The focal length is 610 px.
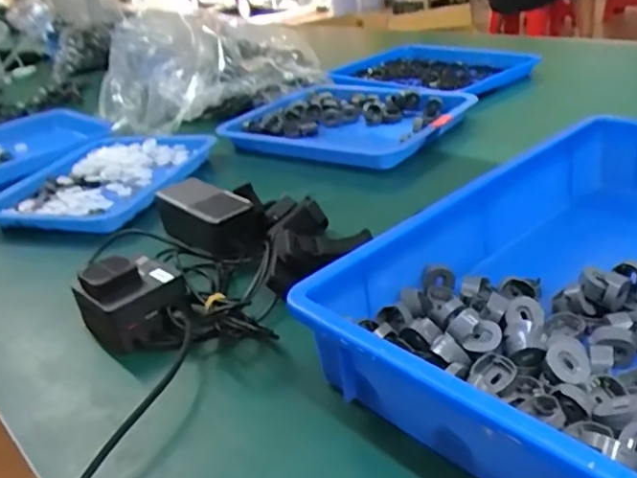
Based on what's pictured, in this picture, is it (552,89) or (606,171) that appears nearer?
(606,171)

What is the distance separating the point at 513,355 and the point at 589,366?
47 mm

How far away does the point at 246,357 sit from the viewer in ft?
1.578

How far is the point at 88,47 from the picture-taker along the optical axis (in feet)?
4.624

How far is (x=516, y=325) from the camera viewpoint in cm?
42.6

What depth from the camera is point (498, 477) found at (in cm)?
32.3

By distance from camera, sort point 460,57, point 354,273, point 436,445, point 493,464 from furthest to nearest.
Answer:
point 460,57, point 354,273, point 436,445, point 493,464

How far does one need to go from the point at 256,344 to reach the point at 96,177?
0.419 metres

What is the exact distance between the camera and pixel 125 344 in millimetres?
492

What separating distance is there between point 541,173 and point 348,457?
1.108ft

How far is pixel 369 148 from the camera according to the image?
0.862 meters

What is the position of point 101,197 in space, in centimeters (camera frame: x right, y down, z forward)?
(-26.3, -5.0, 74.5)

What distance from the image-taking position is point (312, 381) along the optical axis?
441mm

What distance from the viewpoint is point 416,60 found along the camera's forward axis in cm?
118.8

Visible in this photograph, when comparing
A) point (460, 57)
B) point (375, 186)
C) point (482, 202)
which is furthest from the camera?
point (460, 57)

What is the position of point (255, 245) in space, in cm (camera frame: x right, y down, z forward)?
(-6.4, 0.7, 62.0)

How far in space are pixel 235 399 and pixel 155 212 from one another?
341 millimetres

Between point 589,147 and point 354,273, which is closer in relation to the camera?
point 354,273

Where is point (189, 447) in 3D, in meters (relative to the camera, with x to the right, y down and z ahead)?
(-0.086, 0.138, 0.403)

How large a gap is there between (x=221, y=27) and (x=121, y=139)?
30.0cm

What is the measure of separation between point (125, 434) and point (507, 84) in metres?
0.802

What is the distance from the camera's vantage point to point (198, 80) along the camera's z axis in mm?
965

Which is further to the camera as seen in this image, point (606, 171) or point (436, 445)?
point (606, 171)
